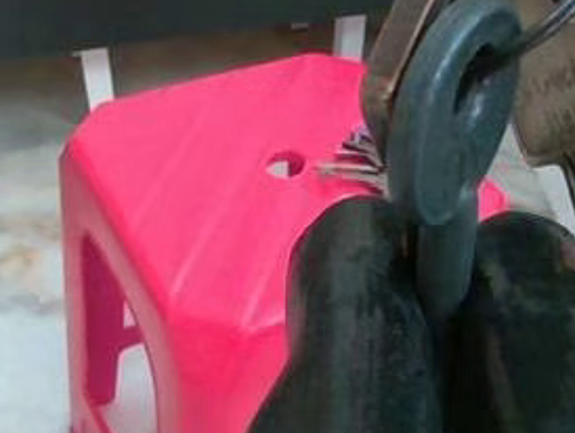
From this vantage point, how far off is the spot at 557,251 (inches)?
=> The spot at 557,251 sits about 3.2 in away.
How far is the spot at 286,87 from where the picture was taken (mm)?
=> That's 689 mm.
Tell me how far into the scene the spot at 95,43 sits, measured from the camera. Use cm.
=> 113.2 cm from the camera.
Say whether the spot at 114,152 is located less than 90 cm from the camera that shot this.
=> Yes
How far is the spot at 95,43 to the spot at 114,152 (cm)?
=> About 55.3 cm, straight-line.
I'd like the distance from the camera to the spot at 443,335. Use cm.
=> It's 7.9 cm away.
